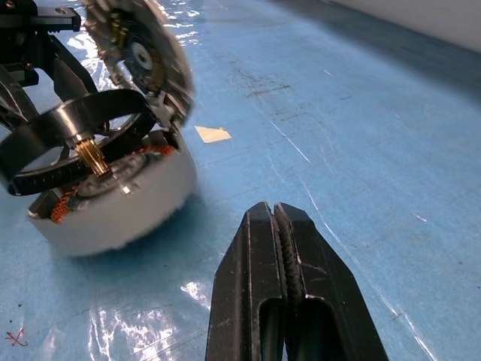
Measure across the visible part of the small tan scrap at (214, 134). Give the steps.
Physical span ≈ 2.8 cm
Endpoints: (199, 134), (230, 134)
Apparent span = 230 − 199 = 31 px
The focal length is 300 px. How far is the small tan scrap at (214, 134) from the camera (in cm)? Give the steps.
Depth = focal length × physical span ÷ apparent span = 300 × 2.8 ÷ 31 = 27.1 cm
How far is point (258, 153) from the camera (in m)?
0.254
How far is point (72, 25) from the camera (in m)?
0.188
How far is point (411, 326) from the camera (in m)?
0.159
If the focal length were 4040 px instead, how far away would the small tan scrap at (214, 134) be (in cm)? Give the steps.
Depth = focal length × physical span ÷ apparent span = 4040 × 2.8 ÷ 31 = 364.9 cm
